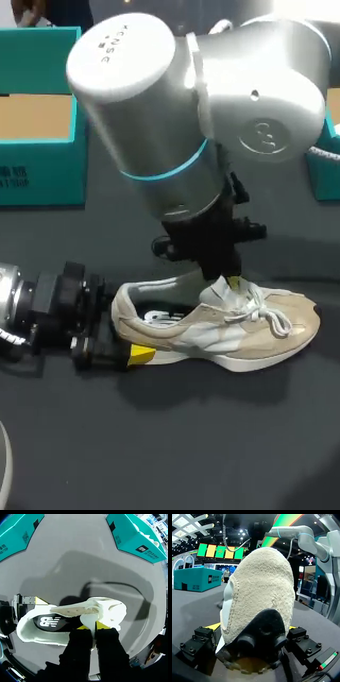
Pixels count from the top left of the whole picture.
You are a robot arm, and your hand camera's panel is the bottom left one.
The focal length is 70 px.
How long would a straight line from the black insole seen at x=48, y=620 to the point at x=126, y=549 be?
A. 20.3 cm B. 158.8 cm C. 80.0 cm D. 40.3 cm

D

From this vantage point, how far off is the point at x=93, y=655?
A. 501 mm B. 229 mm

B

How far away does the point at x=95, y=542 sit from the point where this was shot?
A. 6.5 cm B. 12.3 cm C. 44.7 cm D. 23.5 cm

D

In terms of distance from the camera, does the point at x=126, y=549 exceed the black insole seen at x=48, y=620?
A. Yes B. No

A

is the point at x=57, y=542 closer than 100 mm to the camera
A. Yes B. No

B

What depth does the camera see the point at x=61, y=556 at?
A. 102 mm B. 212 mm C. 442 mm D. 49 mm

B

